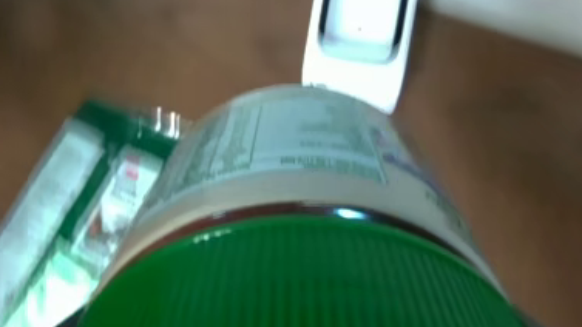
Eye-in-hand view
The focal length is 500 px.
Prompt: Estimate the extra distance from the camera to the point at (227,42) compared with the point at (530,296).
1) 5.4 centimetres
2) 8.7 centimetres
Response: 2

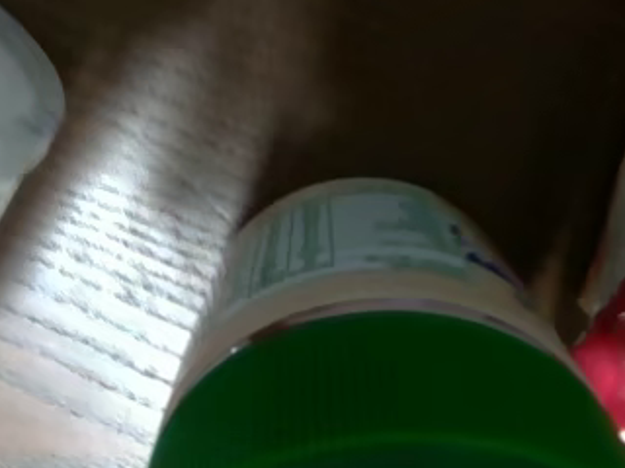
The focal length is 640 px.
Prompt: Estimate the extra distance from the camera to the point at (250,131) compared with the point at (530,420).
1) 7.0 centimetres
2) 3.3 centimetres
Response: 1

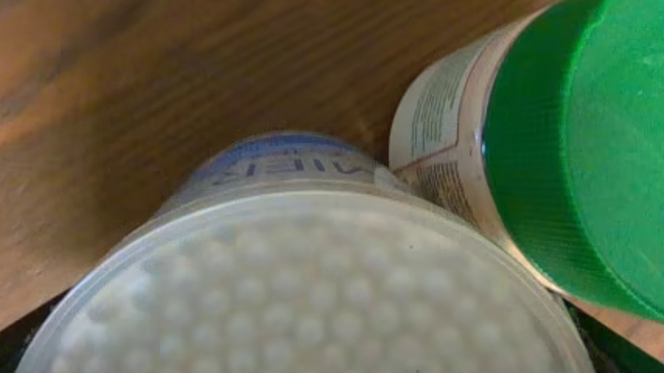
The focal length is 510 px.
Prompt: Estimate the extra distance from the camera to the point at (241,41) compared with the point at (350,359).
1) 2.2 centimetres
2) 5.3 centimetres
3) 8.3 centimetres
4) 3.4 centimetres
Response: 3

